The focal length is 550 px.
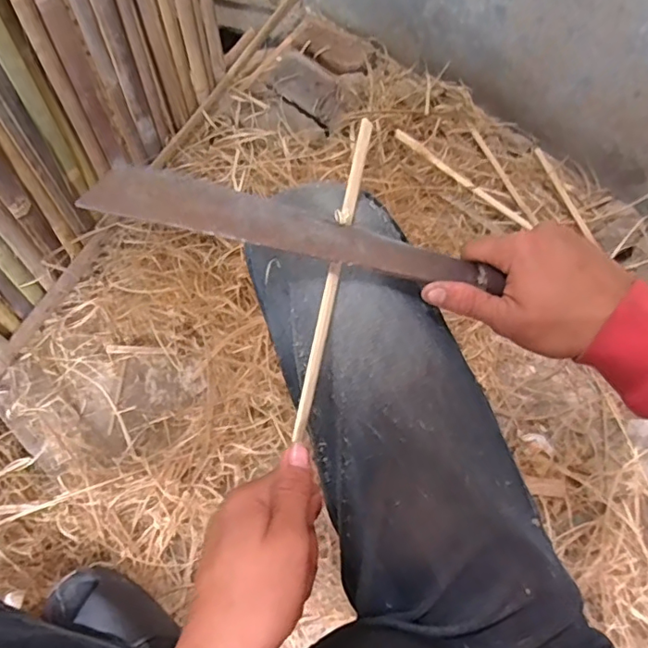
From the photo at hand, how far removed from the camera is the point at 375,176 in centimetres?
106.4

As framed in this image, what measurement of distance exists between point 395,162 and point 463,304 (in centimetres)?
76.1

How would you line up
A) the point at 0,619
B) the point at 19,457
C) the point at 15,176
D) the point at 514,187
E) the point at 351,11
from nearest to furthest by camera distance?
the point at 0,619, the point at 15,176, the point at 19,457, the point at 514,187, the point at 351,11

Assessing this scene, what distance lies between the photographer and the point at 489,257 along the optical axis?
15.98 inches

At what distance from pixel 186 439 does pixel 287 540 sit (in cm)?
52.1

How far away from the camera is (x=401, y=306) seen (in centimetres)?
39.9

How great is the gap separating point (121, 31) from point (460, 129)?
2.154ft

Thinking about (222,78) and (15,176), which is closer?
(15,176)

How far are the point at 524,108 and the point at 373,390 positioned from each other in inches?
37.85

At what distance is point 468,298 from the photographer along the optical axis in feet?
1.26

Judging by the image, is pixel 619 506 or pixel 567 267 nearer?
pixel 567 267

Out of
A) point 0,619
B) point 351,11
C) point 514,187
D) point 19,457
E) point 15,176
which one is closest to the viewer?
point 0,619

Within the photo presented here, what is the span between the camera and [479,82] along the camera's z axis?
3.821ft

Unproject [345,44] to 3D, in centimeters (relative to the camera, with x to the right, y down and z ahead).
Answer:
(4.8, -61.9, 122.1)

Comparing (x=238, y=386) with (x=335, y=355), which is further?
(x=238, y=386)

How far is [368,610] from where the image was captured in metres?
0.42

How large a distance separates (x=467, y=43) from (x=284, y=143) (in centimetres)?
45.3

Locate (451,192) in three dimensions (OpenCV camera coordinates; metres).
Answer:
(0.240, -0.249, 1.038)

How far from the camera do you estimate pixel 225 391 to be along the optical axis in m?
0.82

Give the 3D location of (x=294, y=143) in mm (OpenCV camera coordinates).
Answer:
(-55, -339, 1032)

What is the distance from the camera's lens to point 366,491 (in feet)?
1.34

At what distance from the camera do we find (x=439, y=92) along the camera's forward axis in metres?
1.20

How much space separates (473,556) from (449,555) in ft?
0.05
